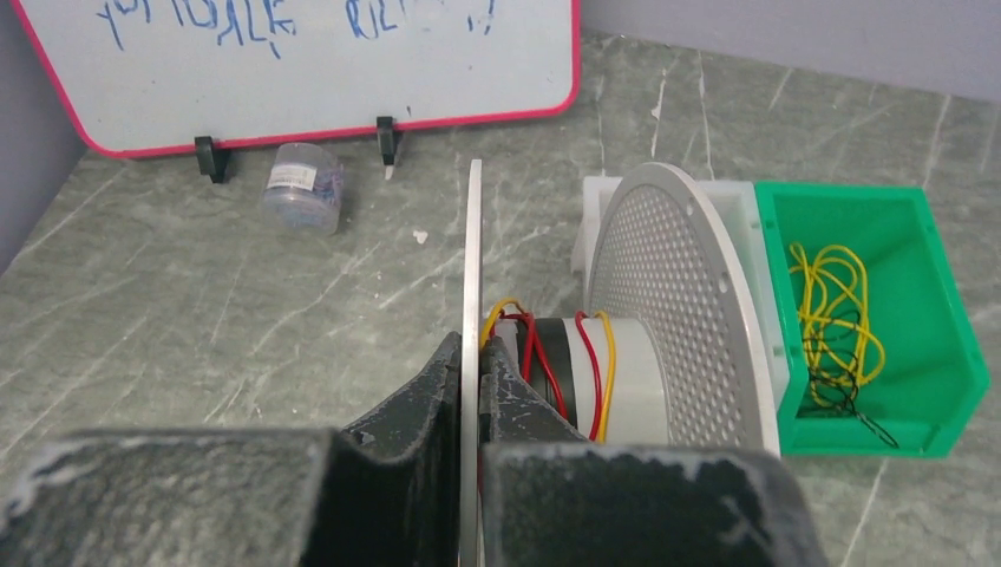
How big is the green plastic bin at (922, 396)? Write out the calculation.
True size: about 18.2 cm
Edge pixels: (863, 186), (888, 454)
Size in the image = sqrt((888 - 863)^2 + (454 - 186)^2) = 269 px
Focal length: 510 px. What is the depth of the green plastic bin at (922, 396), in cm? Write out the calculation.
Depth = focal length * true size / size in the image = 510 * 18.2 / 269 = 34.5 cm
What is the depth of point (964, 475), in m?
0.36
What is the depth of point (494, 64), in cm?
41.1
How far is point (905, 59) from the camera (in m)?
0.47
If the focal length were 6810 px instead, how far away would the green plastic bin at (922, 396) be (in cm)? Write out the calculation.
Depth = focal length * true size / size in the image = 6810 * 18.2 / 269 = 460.8 cm
